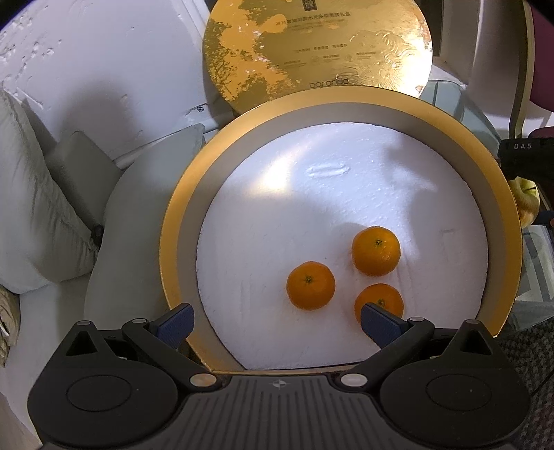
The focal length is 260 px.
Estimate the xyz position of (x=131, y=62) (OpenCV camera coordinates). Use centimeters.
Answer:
(-26.3, -32.0, 31.5)

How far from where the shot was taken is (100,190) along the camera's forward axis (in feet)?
1.55

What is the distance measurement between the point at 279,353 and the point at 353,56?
1.265 ft

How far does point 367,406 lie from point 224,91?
40.6 cm

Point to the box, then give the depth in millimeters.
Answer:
(180,222), 266 millimeters

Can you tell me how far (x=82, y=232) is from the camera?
15.22 inches

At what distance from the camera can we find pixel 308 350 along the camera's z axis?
0.721 ft

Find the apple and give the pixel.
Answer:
(528,211)

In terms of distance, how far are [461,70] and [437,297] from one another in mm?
516

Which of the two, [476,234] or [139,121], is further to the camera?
[139,121]

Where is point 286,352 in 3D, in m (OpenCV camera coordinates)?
(0.006, 0.101, 0.224)

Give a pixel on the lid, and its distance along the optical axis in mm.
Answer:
(317, 52), 291 mm

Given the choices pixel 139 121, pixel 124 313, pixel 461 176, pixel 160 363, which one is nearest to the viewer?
pixel 160 363

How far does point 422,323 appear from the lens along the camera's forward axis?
89 millimetres

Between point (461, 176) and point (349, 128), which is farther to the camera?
point (349, 128)

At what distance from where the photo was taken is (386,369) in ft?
0.21

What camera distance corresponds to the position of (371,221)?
0.842 feet

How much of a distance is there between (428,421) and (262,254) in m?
0.24

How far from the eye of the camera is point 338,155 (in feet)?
0.99

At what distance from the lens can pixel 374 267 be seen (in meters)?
0.21
